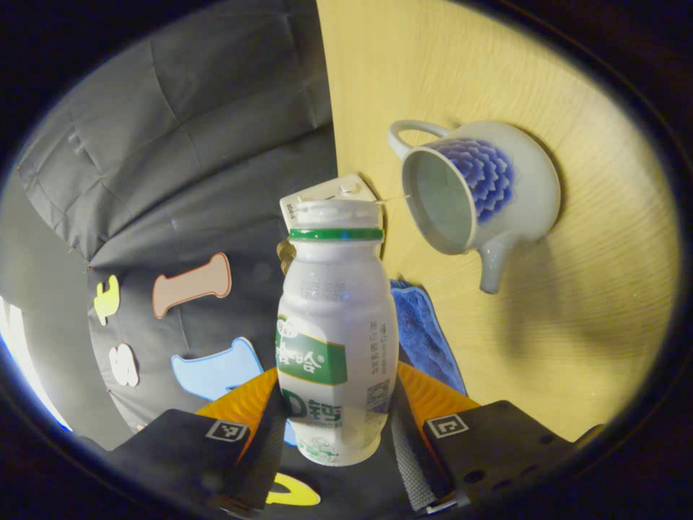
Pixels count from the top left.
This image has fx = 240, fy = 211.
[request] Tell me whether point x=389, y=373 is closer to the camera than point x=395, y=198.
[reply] yes
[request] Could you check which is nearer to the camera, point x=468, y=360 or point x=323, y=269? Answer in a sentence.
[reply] Looking at point x=468, y=360 and point x=323, y=269, what sits nearer the lens is point x=323, y=269.
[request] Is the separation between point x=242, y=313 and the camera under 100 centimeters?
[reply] yes
